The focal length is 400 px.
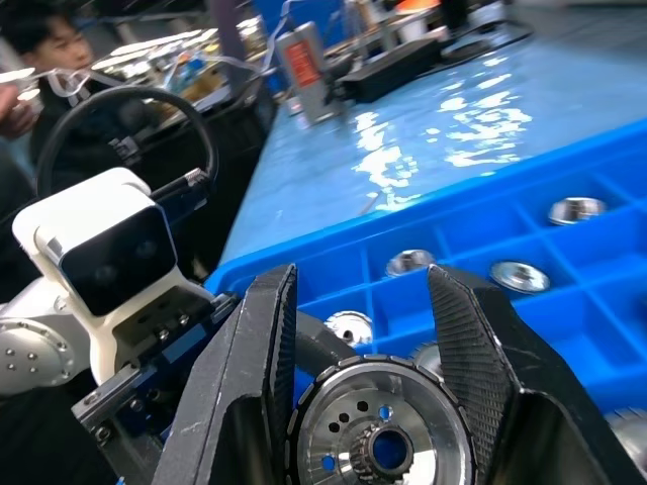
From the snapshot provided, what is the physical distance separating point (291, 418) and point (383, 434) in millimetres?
19

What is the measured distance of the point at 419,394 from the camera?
82 millimetres

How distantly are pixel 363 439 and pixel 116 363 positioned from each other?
109mm

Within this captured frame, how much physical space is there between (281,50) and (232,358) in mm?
766

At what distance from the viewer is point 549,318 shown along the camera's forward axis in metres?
0.194

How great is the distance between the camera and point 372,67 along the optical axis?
778mm

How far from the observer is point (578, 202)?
9.39 inches

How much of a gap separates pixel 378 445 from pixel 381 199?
13.62 inches

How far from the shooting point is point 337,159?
22.34 inches

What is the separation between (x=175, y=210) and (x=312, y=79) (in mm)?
663

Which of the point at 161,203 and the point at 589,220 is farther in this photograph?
the point at 589,220

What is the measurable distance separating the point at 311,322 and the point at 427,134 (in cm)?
39.7

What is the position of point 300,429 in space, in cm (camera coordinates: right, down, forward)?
(-0.4, 3.8, 8.1)

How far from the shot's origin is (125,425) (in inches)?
5.43

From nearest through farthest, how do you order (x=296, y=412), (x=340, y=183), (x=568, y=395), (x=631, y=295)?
(x=568, y=395) → (x=296, y=412) → (x=631, y=295) → (x=340, y=183)

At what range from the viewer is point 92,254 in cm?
13.1

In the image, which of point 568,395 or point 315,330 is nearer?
point 568,395

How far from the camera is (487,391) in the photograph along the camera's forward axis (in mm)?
70

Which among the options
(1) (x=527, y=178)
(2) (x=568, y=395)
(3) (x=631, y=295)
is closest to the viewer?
(2) (x=568, y=395)

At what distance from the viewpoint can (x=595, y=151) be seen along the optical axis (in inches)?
9.33

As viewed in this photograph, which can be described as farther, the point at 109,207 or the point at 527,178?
the point at 527,178

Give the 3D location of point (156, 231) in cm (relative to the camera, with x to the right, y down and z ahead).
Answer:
(-6.1, -0.5, 14.8)

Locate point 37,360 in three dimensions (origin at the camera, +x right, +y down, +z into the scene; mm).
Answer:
(-167, 68, 232)
